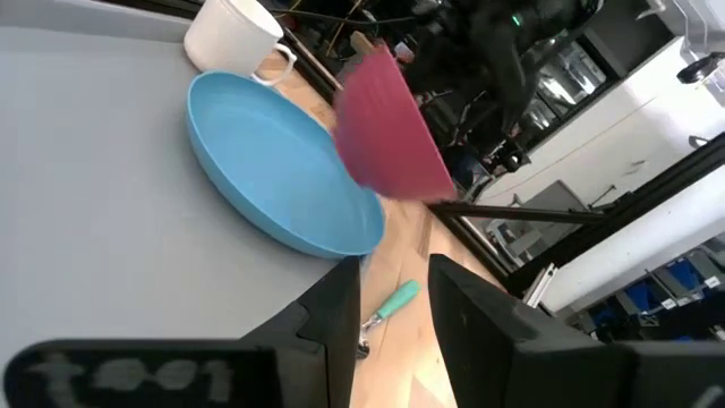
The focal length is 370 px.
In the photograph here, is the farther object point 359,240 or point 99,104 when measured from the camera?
point 359,240

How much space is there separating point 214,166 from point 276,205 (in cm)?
8.3

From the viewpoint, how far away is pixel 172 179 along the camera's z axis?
0.28m

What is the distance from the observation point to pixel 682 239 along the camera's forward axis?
14.298 ft

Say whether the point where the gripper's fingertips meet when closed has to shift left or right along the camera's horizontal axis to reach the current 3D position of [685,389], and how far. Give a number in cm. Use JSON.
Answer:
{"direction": "right", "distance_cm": 2.3}

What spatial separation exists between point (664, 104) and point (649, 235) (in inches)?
62.42

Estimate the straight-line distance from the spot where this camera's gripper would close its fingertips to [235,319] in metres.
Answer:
0.17

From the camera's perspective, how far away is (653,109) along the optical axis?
152.57 inches

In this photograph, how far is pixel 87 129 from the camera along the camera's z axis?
256 mm

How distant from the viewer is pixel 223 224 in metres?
0.29

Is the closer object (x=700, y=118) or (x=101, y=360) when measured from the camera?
(x=101, y=360)

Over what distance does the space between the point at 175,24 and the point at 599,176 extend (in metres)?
4.72

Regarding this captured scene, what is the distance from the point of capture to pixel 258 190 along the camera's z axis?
35.5 cm

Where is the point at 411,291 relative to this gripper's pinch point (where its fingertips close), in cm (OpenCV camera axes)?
(4.5, 8.1, 32.6)

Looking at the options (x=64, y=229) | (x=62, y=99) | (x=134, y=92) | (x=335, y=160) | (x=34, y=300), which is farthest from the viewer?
(x=335, y=160)

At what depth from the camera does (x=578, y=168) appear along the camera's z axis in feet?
13.70

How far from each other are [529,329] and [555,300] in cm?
567.7

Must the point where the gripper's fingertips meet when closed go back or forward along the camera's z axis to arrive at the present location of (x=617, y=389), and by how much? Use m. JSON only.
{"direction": "back", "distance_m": 0.070}

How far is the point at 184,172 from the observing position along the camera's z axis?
0.30 metres

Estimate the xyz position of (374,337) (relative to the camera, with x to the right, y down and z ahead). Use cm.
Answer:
(0.8, 12.0, 33.9)

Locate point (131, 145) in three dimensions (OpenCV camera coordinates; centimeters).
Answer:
(-17.8, -4.7, 27.8)

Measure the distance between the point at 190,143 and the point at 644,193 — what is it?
785 millimetres

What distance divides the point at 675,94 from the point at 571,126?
101.6cm

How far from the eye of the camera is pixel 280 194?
379 mm

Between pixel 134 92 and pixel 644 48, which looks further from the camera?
pixel 644 48

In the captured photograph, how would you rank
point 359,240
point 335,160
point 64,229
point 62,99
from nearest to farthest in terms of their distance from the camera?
point 64,229, point 62,99, point 359,240, point 335,160

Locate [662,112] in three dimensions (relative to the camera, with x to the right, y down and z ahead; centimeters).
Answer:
(316.5, -101.1, 386.6)
